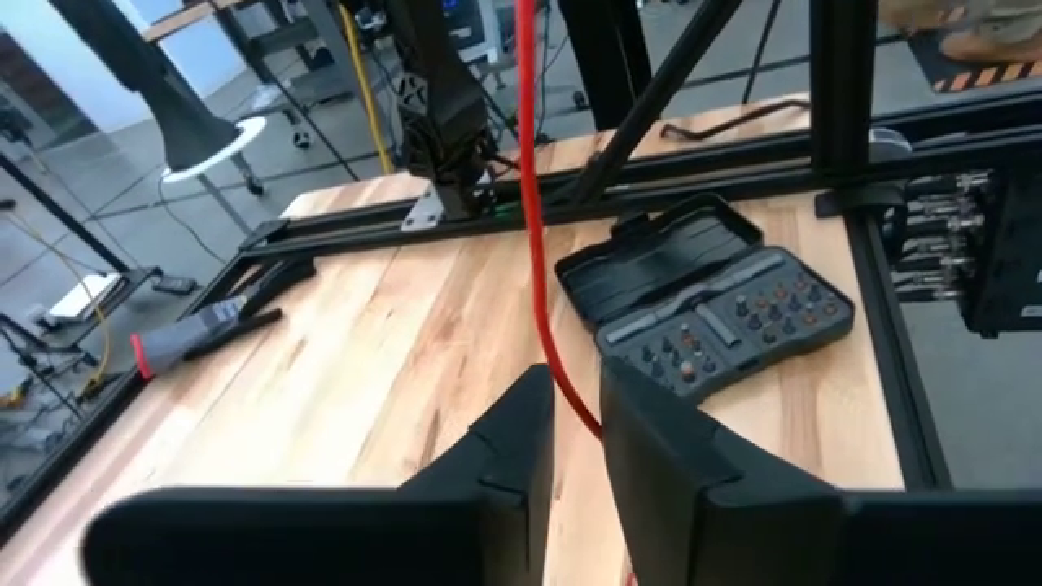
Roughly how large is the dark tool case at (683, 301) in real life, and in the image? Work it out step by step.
Actual size ≈ 15.7 cm
Edges: (597, 345), (785, 251)
Size in pixels = sqrt((785 - 597)^2 + (345 - 251)^2) = 210 px
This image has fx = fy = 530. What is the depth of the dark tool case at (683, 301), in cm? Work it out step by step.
Distance = focal length * actual size / size in pixels = 530 * 15.7 / 210 = 39.6 cm
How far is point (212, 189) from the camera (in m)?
1.942
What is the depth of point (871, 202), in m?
0.412
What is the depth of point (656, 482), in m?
0.072
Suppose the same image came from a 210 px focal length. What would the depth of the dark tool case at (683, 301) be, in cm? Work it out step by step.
Distance = focal length * actual size / size in pixels = 210 * 15.7 / 210 = 15.7 cm
